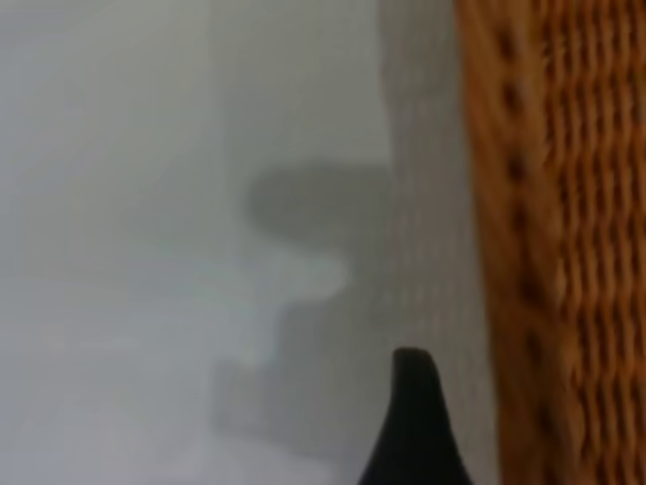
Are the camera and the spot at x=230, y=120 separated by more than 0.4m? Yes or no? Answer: No.
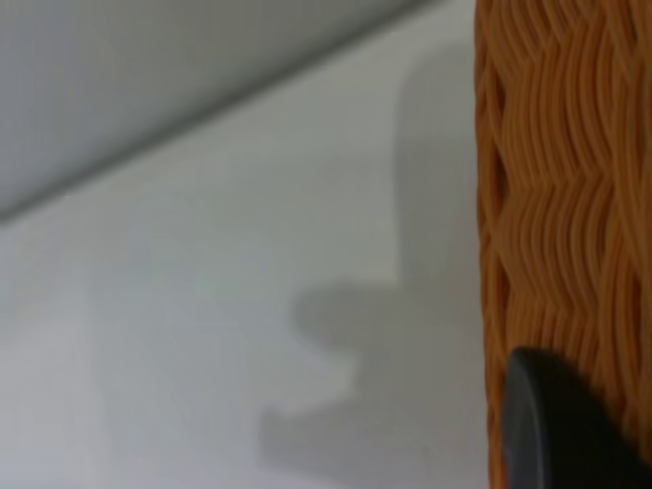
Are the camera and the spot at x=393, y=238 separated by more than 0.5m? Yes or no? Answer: No.
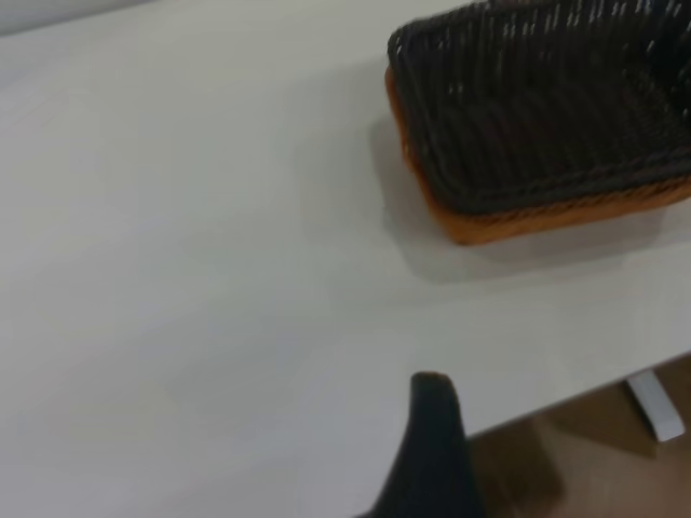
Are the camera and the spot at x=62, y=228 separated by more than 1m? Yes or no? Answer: No.
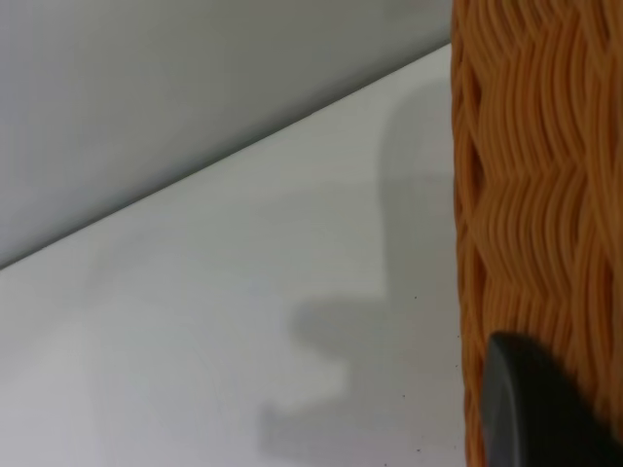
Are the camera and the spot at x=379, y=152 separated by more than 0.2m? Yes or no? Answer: Yes.
